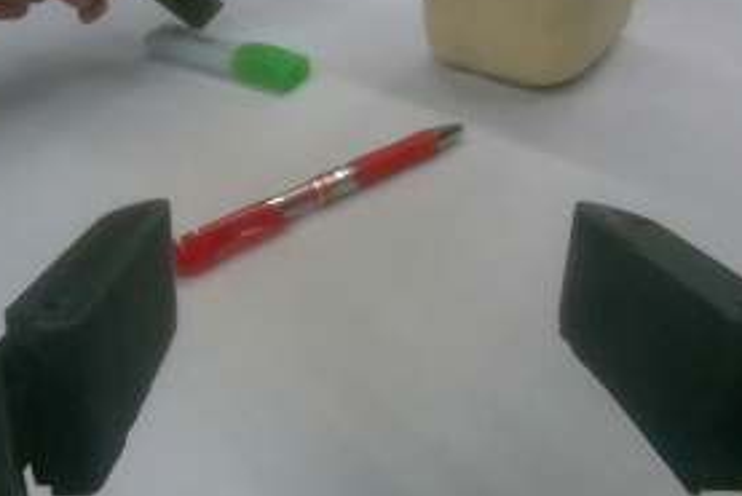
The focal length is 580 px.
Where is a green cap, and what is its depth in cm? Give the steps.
Position in the image: (266, 65)
Opposite edges: (262, 87), (276, 46)
Size in pixels = sqrt((276 - 262)^2 + (87 - 46)^2) = 43 px
True size: about 2.4 cm
Depth = focal length * true size / size in pixels = 580 * 2.4 / 43 = 32.4 cm
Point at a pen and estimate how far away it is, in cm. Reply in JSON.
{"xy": [207, 245], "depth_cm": 22.3}
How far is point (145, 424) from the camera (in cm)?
18.1
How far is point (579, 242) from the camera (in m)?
0.094
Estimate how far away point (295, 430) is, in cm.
17.3
